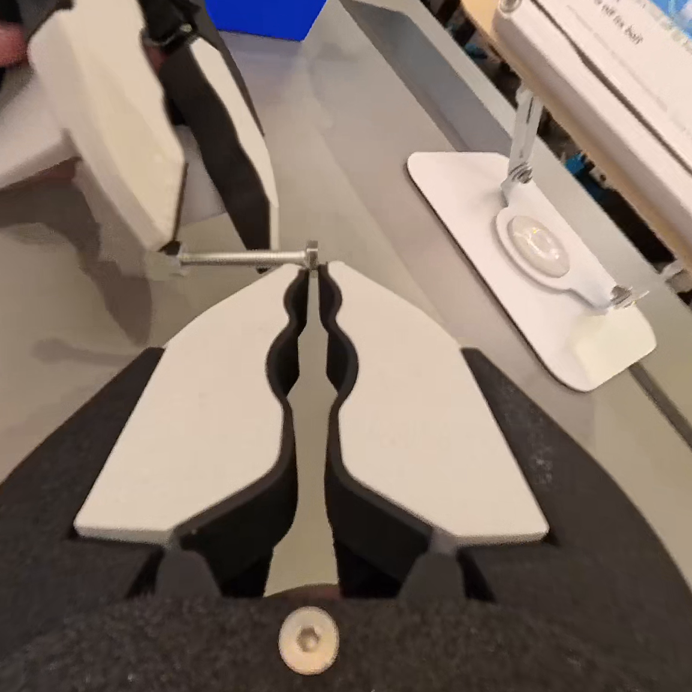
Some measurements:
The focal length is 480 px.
(1) Range to the printed instruction sheet at x=674, y=41? Give it in millimeters. Roughly is fine. Digits only.
Solution: 249
(2) ok so the bolt at x=231, y=259 and the white stand at x=536, y=265, which one is further away from the camera in this shot
Solution: white stand
(3) Can you tell how far the point at x=95, y=17 is from the camera? Give it in millimeters. Roughly is fine. Digits only.
Solution: 107
(4) The point at x=207, y=475 and the point at x=254, y=232: which is further from the camera?
Solution: point at x=254, y=232
(5) Seen from the camera, which is farther off, the point at x=671, y=298 or the point at x=526, y=565?
Solution: point at x=671, y=298
(6) Which lies at a shorter distance from the camera: the point at x=686, y=321 or the point at x=105, y=604?
Solution: point at x=105, y=604
(7) Determine the distance from the point at x=254, y=232 to the white stand at x=536, y=265. Give it in millimeters. Roughly is fine. Digits only.
Solution: 292
